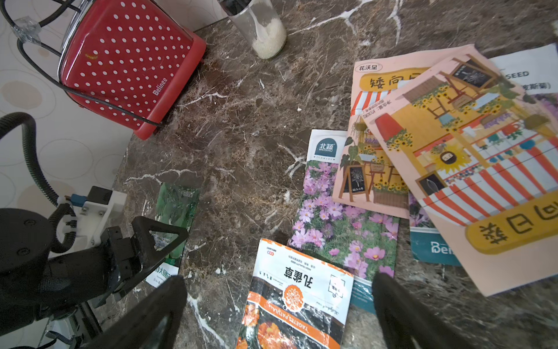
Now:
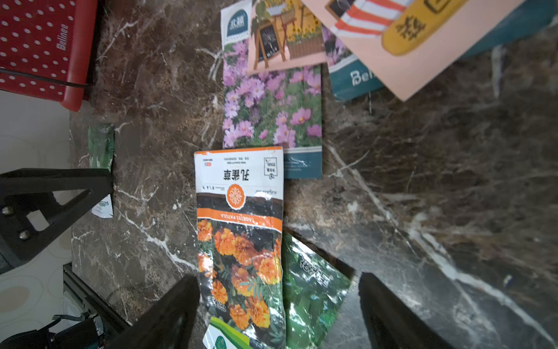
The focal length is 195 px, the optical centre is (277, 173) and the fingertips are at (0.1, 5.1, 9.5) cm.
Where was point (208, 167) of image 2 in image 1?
[270, 256]
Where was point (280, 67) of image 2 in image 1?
[364, 206]
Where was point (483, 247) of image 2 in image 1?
out of view
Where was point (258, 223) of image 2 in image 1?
[311, 335]
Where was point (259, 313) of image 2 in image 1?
out of view
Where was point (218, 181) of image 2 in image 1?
[277, 274]
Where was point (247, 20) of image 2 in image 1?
[336, 149]
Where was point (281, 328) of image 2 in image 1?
out of view
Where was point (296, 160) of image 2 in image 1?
[363, 290]
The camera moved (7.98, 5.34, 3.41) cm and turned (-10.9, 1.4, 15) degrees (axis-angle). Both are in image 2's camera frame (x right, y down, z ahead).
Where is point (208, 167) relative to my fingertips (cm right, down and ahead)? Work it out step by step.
In image 1: (270, 256)
Lens distortion: small
Without the rotation = (270, 256) rotated by (10.9, -1.4, -15) degrees = (282, 215)
Disparity in x = 282 - 208 = 74 px
Pixels from centre = 282 - 277 = 5 px
Depth = (focal length * move right - pixels from centre * move ahead) / disparity = (195 * 7.98 - 5 * 3.41) / 74 = (1556.1 - 17.05) / 74 = 1539.05 / 74 = 20.8 cm
Right of the camera = (x - centre x) * depth / focal length = (208 - 277) * 20.8 / 195 = -7.4 cm
Down from the camera = (y - centre y) * depth / focal length = (167 - 173) * 20.8 / 195 = -0.6 cm
From the fingertips = (right, down, depth) - fingertips = (-7.4, -0.6, 20.8) - (0.1, 5.1, 9.5) = (-7.5, -5.7, 11.3) cm
Between the fingers? no
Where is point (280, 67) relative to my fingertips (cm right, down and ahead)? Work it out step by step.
In image 1: (364, 206)
Lens distortion: small
Without the rotation = (364, 206) rotated by (10.9, -1.4, -15) degrees = (359, 146)
Disparity in x = 359 - 280 = 79 px
Pixels from centre = 359 - 277 = 82 px
Depth = (focal length * move right - pixels from centre * move ahead) / disparity = (195 * 7.98 - 82 * 3.41) / 79 = (1556.1 - 279.62) / 79 = 1276.48 / 79 = 16.2 cm
Right of the camera: about 0.2 cm
Down from the camera: about -8.2 cm
From the fingertips = (right, down, depth) - fingertips = (0.2, -8.2, 16.2) - (0.1, 5.1, 9.5) = (0.1, -13.3, 6.7) cm
Between the fingers? no
